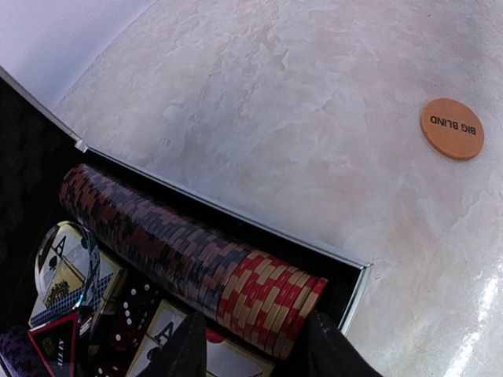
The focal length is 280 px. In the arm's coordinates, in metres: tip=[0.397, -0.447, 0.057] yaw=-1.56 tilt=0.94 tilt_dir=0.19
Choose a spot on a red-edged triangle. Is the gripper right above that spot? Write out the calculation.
Red-edged triangle: pixel (55, 345)
Where the gripper would land: (257, 325)
Offset right in the picture ≈ -0.129 m
Offset up in the picture ≈ -0.027 m
Picture right, in the arm's axes = (cos(yaw), sin(yaw)) = (cos(-1.56), sin(-1.56)) = (0.011, -1.000)
Picture up, in the arm's axes = (-sin(yaw), cos(yaw)) = (1.000, 0.011)
Move = offset right × picture right + offset up × picture up = -0.129 × (0.011, -1.000) + (-0.027) × (1.000, 0.011) = (-0.028, 0.129) m
Goal = tip + move = (0.397, -0.447) + (-0.028, 0.129) = (0.369, -0.318) m
Distance to move = √((-0.028)² + 0.129²) = 0.132 m
Lined up (within 0.02 m)? 0.132 ≥ 0.02, so no
